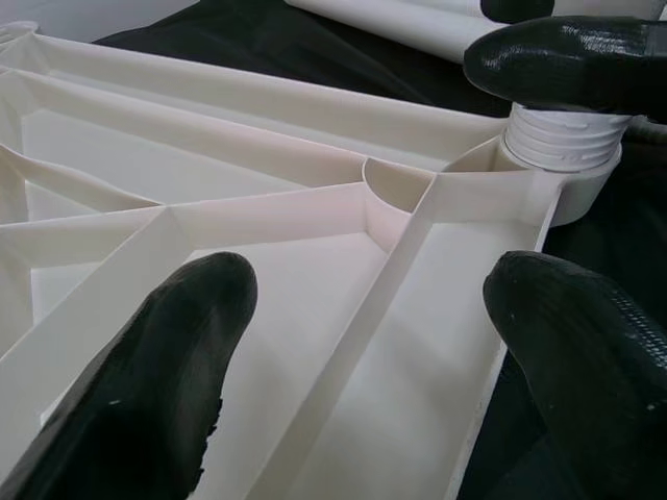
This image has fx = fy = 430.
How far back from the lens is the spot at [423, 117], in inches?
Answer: 9.9 inches
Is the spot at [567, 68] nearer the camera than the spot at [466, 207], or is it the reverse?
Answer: the spot at [567, 68]
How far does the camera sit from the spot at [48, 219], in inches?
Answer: 9.9 inches
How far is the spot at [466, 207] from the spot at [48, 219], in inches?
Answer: 9.6 inches
